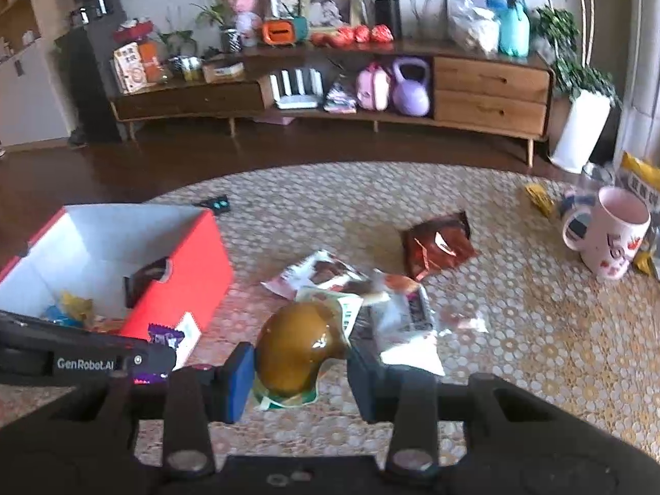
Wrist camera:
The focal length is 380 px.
The arm sets a ruler down so it separates the pink mug from the brown egg-shaped snack. Which side of the ruler is the brown egg-shaped snack on in the image, left or right?
Left
Would the pink mug mostly fit inside a crop of the image's right half?
Yes
Is a rightward sweep from the image centre the one that risks meeting the red box seen at [86, 248]?
No
Viewed upside down, would the pink mug look higher in the photo than the brown egg-shaped snack?
No
Of left or right, which half of the picture contains the red box seen at [86, 248]?
Left
Does the brown egg-shaped snack fail to be nearer the camera than the pink mug?
No
